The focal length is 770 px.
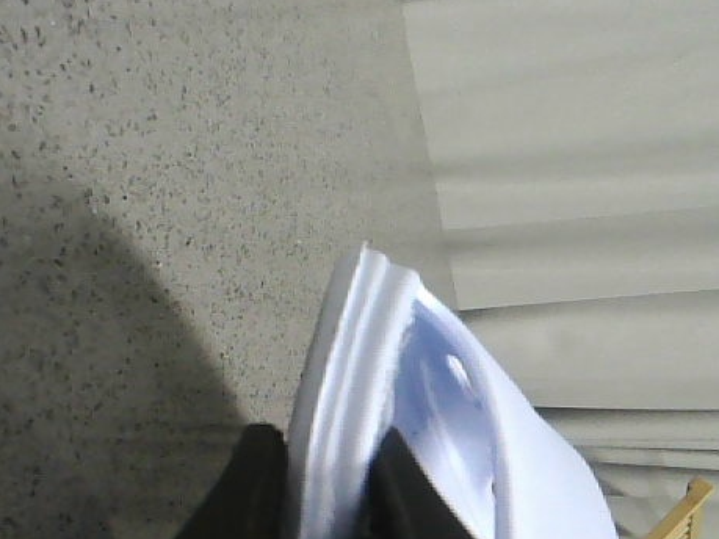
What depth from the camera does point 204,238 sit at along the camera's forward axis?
28.0 cm

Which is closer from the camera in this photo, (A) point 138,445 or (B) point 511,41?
(A) point 138,445

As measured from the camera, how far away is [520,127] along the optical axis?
2.325 feet

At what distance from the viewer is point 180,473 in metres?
0.260

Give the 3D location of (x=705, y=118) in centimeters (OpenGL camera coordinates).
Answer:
(29.2, 12.8, -67.2)

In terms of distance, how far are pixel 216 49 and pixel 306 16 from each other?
0.113 meters

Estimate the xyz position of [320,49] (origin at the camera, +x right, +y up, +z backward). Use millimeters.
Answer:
(-21, 119, -417)

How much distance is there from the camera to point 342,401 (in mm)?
100

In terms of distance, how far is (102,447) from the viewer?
217 mm

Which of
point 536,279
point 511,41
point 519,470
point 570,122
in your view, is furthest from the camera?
point 536,279

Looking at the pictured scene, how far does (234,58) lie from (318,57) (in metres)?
0.112

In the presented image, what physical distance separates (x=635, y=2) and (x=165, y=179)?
45.9 centimetres

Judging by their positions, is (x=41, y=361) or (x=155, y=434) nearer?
(x=41, y=361)

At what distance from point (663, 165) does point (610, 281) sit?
15.5 cm

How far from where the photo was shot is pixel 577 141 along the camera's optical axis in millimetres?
709

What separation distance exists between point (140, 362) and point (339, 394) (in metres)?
0.152

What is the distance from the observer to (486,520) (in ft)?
0.517

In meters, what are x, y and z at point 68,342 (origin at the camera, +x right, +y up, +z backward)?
(-0.078, -0.019, -0.203)

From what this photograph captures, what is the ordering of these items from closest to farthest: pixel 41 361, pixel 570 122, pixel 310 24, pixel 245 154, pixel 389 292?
pixel 389 292
pixel 41 361
pixel 245 154
pixel 310 24
pixel 570 122

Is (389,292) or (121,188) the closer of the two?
(389,292)

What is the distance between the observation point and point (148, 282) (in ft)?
0.794

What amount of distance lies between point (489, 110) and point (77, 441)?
563 mm

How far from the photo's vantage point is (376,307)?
10.8 cm
